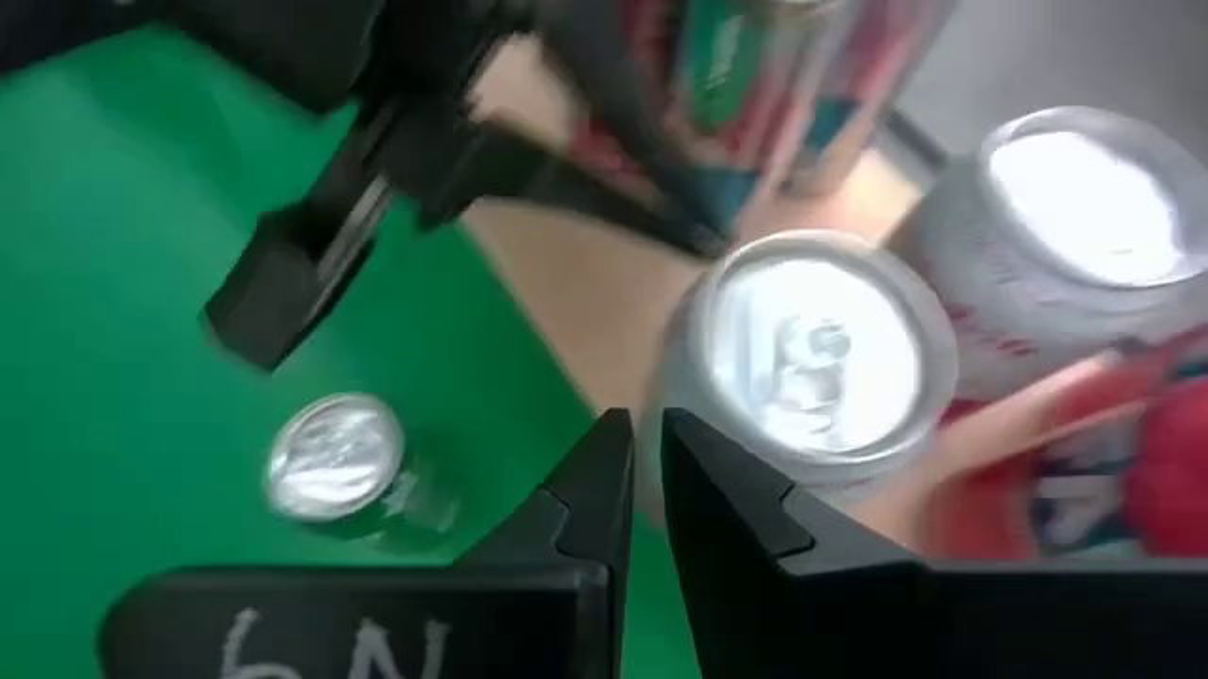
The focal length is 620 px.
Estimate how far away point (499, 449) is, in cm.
38.7
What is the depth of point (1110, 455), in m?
0.15
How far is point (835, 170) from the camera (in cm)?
27.5
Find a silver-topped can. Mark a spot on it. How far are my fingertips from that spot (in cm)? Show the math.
Where the fingertips would meet: at (659, 438), depth ≈ 10.9 cm
Silver-topped can: at (1050, 238), depth ≈ 14.2 cm
Forward = object depth − fingertip depth = 14.2 − 10.9 = 3.3 cm
Right of the fingertips ≈ 9.5 cm
Down from the fingertips ≈ -4.1 cm
Straight-line distance = √(forward² + right² + down²) = √(3.3² + 9.5² + (-4.1)²) = 10.9 cm
